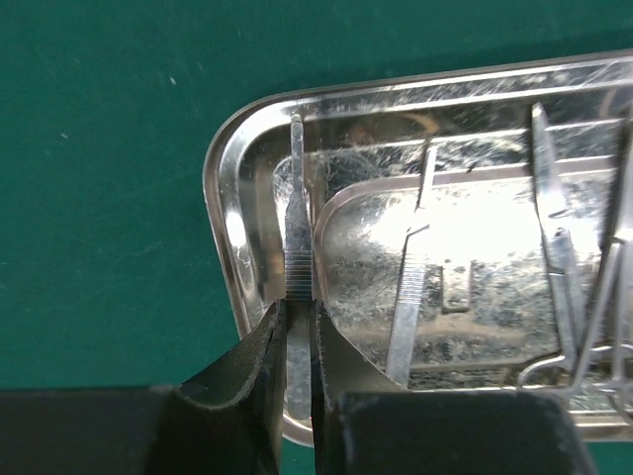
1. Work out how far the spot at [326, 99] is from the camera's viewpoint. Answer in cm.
13.3 cm.
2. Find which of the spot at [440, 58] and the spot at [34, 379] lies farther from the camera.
The spot at [34, 379].
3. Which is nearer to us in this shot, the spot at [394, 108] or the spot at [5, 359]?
The spot at [394, 108].
